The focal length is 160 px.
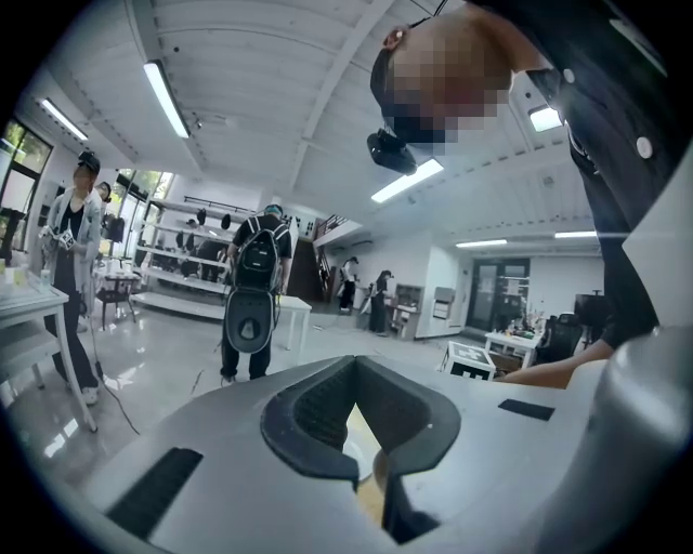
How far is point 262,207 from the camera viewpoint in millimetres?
2872

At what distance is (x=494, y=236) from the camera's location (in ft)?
9.894

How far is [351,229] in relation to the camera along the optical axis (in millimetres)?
4636

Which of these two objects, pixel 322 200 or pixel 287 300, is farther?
pixel 322 200

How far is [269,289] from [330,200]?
294.5cm

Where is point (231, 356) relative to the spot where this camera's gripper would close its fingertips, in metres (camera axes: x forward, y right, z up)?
(0.963, -0.980, -0.610)

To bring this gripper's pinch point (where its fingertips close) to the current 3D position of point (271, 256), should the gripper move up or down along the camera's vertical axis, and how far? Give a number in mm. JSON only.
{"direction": "up", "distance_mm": 184}

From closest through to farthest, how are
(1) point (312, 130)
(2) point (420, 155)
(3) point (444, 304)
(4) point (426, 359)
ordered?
1. (1) point (312, 130)
2. (2) point (420, 155)
3. (4) point (426, 359)
4. (3) point (444, 304)

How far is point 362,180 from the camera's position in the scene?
2.584 meters

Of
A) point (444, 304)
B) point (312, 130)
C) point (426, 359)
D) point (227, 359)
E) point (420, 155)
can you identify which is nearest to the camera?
point (227, 359)

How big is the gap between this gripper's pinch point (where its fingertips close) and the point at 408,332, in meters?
3.806

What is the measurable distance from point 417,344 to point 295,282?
4.133 metres

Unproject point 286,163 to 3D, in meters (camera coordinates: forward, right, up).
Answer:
(2.332, -1.083, 1.869)

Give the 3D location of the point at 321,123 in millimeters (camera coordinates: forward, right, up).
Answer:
(1513, -355, 1798)

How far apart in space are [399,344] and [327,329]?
147.7cm

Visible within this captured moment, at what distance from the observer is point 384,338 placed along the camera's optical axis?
3367 millimetres

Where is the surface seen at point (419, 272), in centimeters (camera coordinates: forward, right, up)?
(379.3, 166.1, 7.0)

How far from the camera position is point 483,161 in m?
1.480

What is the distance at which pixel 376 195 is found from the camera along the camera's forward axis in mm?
2290

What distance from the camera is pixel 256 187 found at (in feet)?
9.199

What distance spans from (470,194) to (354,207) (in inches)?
94.35

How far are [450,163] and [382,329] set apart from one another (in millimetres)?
3410

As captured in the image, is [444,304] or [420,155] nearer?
[420,155]

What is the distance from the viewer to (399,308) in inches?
149.00

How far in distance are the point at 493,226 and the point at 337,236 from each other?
4258 millimetres

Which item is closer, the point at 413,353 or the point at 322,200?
the point at 413,353

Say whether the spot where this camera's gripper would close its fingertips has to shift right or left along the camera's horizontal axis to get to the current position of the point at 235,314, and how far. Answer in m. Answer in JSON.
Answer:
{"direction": "left", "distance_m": 0.808}
